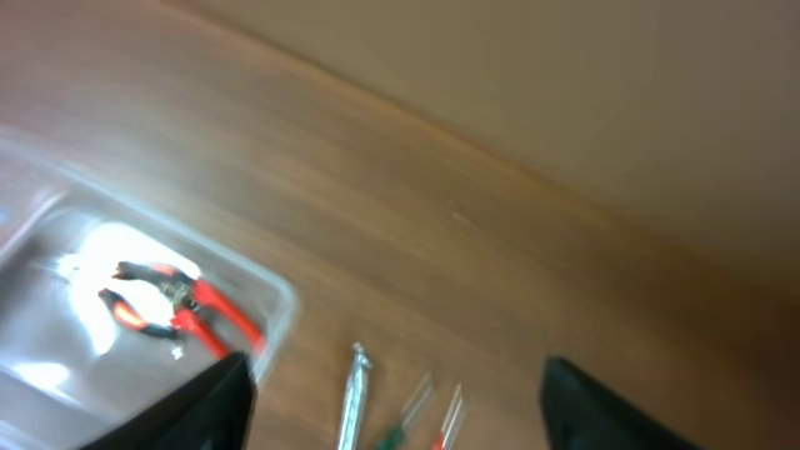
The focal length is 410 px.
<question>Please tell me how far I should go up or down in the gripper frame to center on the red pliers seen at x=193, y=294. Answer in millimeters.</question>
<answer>It's 162 mm down.</answer>
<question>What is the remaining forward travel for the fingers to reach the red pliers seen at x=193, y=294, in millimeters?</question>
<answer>About 266 mm.</answer>
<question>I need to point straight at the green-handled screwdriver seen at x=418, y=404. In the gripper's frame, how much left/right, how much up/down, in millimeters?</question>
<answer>Move 20 mm right and 256 mm down.</answer>
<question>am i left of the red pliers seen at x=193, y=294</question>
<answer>nope</answer>
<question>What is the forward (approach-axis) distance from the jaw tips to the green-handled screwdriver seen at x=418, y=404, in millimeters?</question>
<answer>I'd say 217 mm.</answer>
